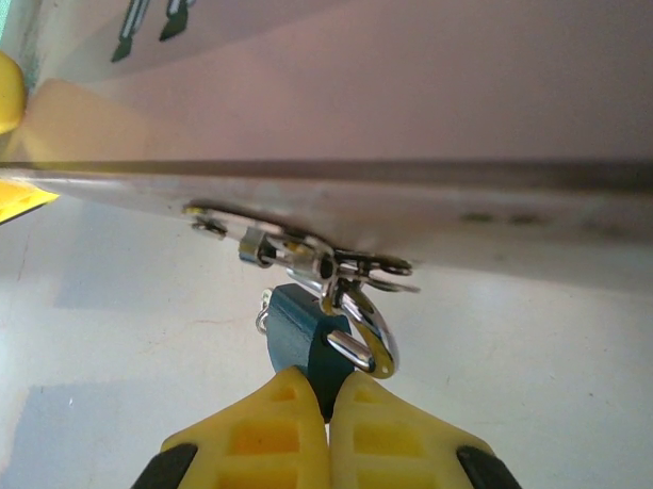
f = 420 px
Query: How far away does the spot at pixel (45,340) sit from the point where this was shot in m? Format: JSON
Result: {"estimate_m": 0.285}
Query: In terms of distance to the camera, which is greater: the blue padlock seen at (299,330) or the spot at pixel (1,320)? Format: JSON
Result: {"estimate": "spot at pixel (1,320)"}
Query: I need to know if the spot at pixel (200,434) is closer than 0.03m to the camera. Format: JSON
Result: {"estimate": false}
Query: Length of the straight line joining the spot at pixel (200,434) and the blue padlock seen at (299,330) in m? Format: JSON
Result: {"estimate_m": 0.031}
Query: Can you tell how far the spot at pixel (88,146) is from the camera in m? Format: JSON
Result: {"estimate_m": 0.060}
